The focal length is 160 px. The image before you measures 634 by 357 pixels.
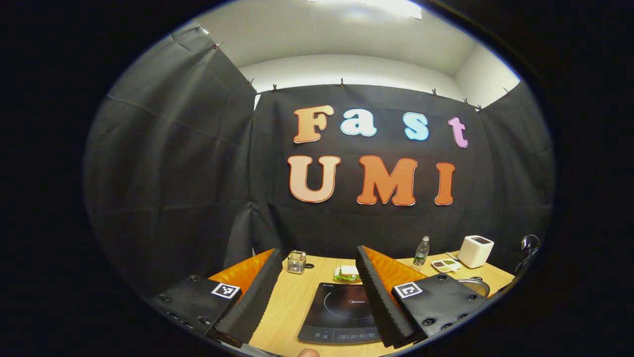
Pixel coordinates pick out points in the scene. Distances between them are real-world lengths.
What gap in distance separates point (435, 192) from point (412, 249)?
40.9 cm

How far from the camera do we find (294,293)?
0.425m

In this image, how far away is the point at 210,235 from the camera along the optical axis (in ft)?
1.804

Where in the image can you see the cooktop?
(342, 312)

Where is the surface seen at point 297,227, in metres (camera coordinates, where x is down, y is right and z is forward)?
(0.311, -0.116, 0.886)

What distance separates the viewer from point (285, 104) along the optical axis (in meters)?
0.990

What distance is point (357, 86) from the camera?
92.7 centimetres

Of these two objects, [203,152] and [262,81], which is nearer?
[203,152]

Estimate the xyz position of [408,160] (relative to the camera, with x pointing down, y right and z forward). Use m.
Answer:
(-0.128, 0.526, 0.796)

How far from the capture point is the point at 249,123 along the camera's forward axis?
87.2 centimetres

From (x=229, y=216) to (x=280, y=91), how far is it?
1.043m

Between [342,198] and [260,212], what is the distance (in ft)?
1.632

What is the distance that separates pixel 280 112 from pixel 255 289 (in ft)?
3.691

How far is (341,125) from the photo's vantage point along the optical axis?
898 mm

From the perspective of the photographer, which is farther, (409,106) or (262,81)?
(262,81)

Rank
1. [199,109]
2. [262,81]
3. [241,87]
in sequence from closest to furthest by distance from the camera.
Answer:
1. [199,109]
2. [241,87]
3. [262,81]

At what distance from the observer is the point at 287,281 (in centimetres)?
50.6

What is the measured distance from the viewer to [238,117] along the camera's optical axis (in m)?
0.758
